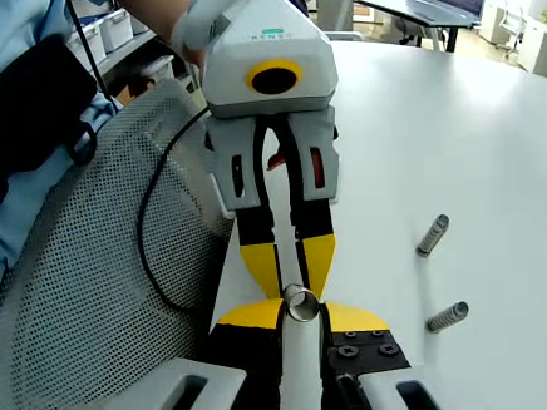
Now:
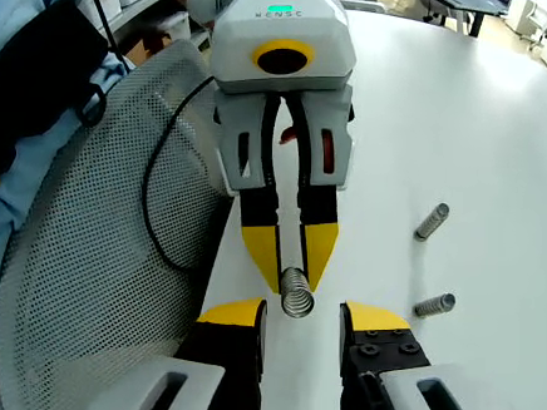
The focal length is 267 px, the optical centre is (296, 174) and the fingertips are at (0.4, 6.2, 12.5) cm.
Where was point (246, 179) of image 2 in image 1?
[241, 200]
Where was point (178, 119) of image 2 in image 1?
[169, 158]
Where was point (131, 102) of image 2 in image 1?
[121, 141]
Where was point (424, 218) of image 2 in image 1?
[425, 233]
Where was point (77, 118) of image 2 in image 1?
[68, 156]
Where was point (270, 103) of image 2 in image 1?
[259, 127]
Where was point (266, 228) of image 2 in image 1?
[264, 246]
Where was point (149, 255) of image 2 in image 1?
[148, 296]
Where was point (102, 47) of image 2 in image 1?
[91, 85]
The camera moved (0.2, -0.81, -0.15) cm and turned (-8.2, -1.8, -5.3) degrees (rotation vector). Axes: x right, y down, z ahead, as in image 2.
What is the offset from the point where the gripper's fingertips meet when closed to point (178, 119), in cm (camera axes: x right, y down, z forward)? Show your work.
Same point in image 1: (169, 158)
Lens distortion: too large to triangulate
Depth ≈ 26.8 cm
Right of the camera ≈ -13.0 cm
Down from the camera ≈ -6.0 cm
Offset = (right, down, depth) - fingertips = (-13.0, -6.0, 26.8) - (0.4, 6.2, 12.5) = (-13.4, -12.2, 14.3) cm
Between the fingers? no
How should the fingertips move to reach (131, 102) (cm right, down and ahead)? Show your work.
Same point in image 1: (121, 141)
Lens distortion: too large to triangulate
Depth ≈ 21.5 cm
Right of the camera ≈ -16.1 cm
Down from the camera ≈ -7.0 cm
Offset = (right, down, depth) - fingertips = (-16.1, -7.0, 21.5) - (0.4, 6.2, 12.5) = (-16.5, -13.2, 9.0) cm
Between the fingers? no
